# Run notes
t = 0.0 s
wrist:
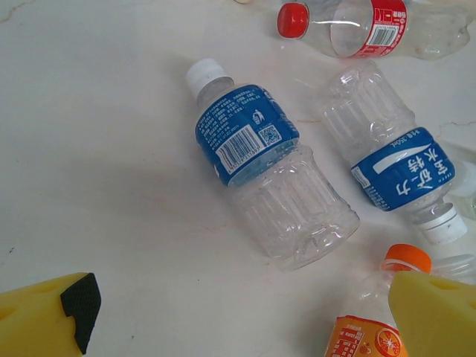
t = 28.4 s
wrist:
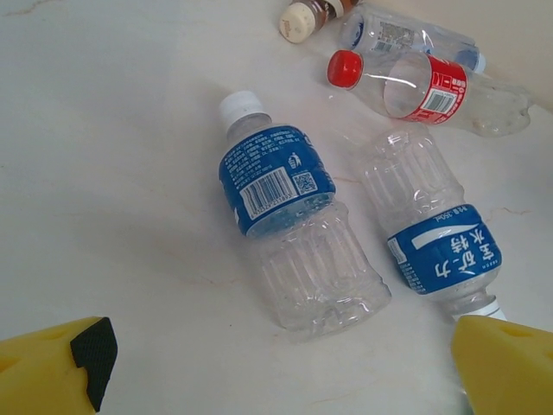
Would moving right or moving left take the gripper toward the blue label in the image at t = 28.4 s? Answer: right
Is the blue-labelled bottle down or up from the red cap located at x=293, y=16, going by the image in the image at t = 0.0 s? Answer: down
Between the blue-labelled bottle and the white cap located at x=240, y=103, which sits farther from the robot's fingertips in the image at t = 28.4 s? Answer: white cap
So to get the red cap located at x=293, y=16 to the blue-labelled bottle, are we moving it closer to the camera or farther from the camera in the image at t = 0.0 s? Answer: closer
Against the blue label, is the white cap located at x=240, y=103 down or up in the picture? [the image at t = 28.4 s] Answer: up
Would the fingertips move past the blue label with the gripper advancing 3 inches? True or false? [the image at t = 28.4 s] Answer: false
